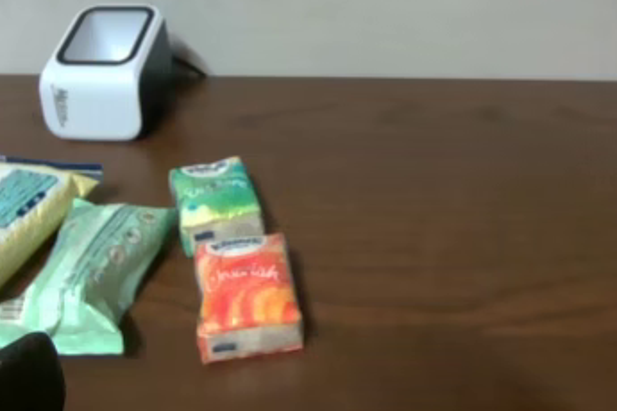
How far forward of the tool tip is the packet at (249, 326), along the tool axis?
Something like 6.1 inches.
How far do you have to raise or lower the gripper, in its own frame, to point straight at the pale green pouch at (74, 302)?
Go 4.5 inches down.
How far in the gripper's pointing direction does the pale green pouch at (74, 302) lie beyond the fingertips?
About 6.4 inches along the axis.
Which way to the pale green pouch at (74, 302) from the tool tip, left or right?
I'm going with left.
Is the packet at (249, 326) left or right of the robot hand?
My answer: left.
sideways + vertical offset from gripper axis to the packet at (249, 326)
You'd move 1.8 inches left and 4.8 inches down.
